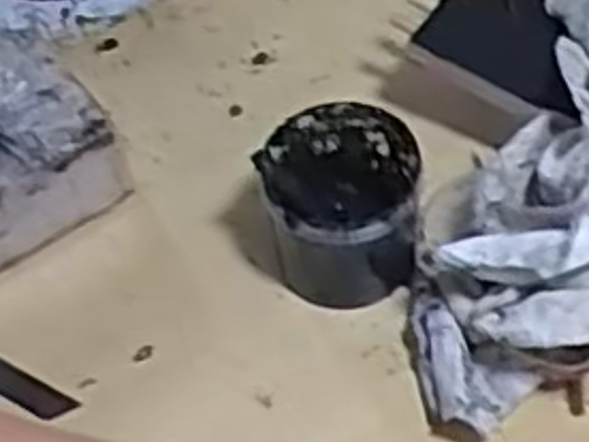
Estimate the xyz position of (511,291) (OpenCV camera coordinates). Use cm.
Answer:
(10.1, 3.3, 57.4)

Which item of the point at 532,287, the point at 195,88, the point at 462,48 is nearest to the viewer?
the point at 532,287

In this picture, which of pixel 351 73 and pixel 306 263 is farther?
pixel 351 73

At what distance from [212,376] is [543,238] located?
0.179 meters

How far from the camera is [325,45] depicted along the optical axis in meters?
0.737

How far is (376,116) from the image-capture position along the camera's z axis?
2.032 ft

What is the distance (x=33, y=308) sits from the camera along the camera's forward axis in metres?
0.655

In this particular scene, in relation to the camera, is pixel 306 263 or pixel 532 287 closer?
pixel 532 287

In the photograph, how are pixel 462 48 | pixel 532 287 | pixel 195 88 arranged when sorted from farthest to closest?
1. pixel 195 88
2. pixel 462 48
3. pixel 532 287

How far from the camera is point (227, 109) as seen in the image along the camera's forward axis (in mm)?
718

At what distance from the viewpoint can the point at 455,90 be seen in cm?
64.9

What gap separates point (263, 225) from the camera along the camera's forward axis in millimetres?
660

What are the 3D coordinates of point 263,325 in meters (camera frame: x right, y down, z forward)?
(-0.016, 0.053, 0.634)

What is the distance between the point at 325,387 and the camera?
0.606m

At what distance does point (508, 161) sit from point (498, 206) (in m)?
0.023

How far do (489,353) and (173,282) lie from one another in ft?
0.571

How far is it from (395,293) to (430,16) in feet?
0.486

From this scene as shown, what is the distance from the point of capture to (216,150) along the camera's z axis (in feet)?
2.315

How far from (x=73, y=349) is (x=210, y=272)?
0.267 feet

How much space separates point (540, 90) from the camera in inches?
24.69

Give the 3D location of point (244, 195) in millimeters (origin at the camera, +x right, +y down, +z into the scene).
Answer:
(-27, -14, 671)

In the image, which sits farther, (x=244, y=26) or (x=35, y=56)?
(x=244, y=26)

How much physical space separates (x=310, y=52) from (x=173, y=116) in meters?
0.090
